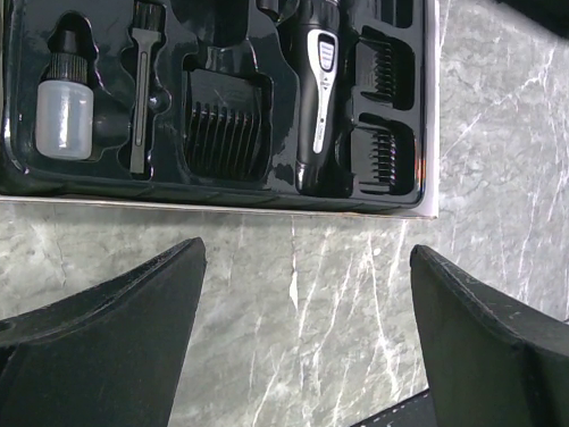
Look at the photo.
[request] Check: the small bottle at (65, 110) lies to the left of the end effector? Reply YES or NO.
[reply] YES
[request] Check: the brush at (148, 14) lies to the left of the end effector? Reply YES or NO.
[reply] YES
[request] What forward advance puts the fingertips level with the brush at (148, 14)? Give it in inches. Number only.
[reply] 4.6
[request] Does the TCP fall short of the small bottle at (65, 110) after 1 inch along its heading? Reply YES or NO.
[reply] YES
